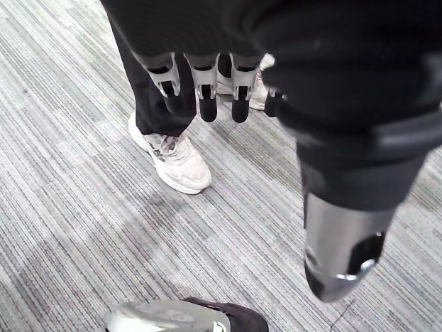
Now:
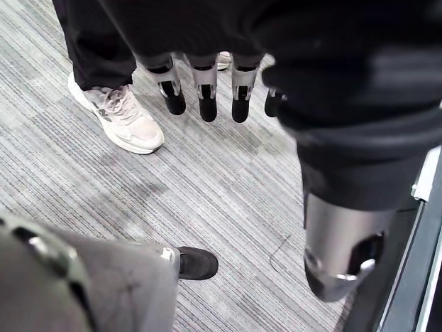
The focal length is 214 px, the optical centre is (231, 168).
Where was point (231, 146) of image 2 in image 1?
[280, 187]
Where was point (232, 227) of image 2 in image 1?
[283, 284]
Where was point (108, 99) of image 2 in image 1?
[165, 141]
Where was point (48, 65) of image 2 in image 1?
[112, 109]
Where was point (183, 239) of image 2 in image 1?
[228, 294]
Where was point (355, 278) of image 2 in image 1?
on the gripper
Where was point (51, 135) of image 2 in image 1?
[108, 173]
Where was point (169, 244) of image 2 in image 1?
[213, 298]
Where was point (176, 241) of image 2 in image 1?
[220, 295]
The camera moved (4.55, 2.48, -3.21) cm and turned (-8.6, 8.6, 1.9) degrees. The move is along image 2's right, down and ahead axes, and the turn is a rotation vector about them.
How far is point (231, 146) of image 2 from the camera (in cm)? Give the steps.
In image 1: (280, 187)
Lens distortion: small
With the camera's turn undone = (280, 187) rotated by (8.6, -8.6, -1.9) degrees = (247, 154)
Parallax in x = 247 − 231 = 16 px
Pixels from centre = 247 − 231 = 16 px
Depth = (focal length × move right − pixels from centre × move ahead) ÷ parallax = (214 × 4.55 − 16 × (-3.21)) ÷ 16 = (973.7 − (-51.36)) ÷ 16 = 1025.06 ÷ 16 = 64.1 cm
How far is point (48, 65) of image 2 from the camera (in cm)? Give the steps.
In image 1: (112, 109)
Lens distortion: small
With the camera's turn undone = (112, 109) rotated by (8.6, -8.6, -1.9) degrees = (54, 69)
Parallax in x = 54 − 48 = 6 px, too small to triangulate
Depth by eye ≈ 55.7 cm
